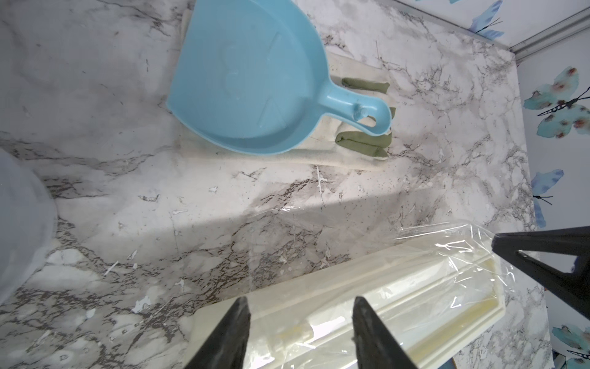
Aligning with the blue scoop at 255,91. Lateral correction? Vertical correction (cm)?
left by 4.1; up by 7.6
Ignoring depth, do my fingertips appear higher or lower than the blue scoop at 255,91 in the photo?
lower
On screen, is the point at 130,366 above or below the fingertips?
below
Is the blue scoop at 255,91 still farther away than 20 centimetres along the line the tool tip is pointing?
no
